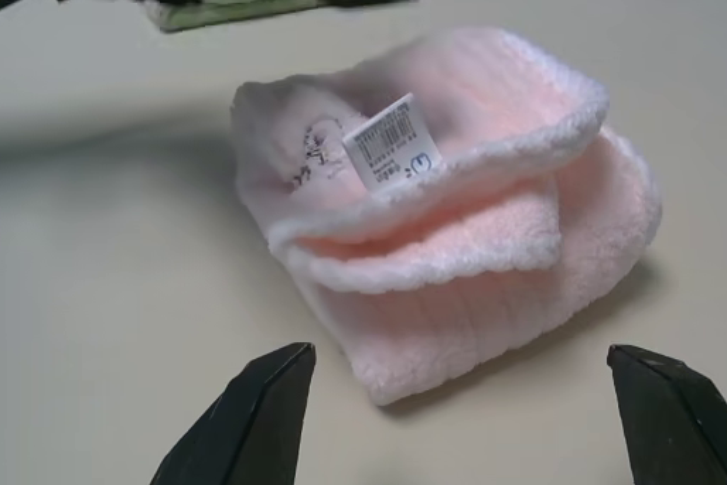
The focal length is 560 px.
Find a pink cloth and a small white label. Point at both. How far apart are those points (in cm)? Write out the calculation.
Pink cloth: pixel (434, 273), depth ≈ 16.3 cm
Small white label: pixel (391, 149), depth ≈ 16.7 cm
Gap across the image ≈ 4.0 cm
Depth gap = 16.7 - 16.3 = 0.4 cm
Total distance = sqrt(gap across the image^2 + depth gap^2) = sqrt(4.0^2 + 0.4^2) = 4.0 cm
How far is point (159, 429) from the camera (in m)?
0.176
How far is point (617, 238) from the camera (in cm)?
19.4
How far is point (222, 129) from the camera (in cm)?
29.9
